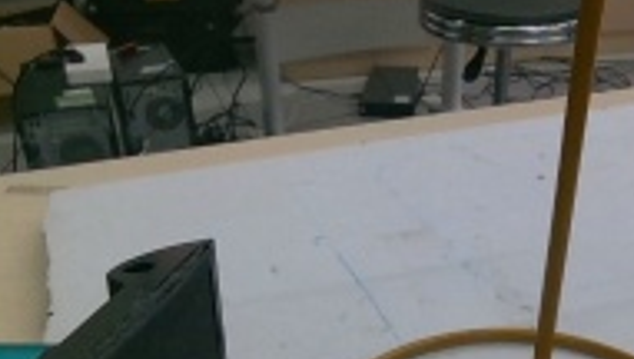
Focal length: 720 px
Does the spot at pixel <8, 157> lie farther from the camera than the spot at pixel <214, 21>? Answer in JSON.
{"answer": false}

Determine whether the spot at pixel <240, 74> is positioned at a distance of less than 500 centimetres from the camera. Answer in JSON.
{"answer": true}

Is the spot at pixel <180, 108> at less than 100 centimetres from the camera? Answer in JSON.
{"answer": false}

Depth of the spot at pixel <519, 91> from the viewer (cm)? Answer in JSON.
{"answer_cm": 260}

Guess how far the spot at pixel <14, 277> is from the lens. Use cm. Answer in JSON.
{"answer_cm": 40}

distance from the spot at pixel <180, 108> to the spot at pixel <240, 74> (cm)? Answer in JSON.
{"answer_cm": 110}

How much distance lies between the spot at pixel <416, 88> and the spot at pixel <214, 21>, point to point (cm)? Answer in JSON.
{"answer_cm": 80}

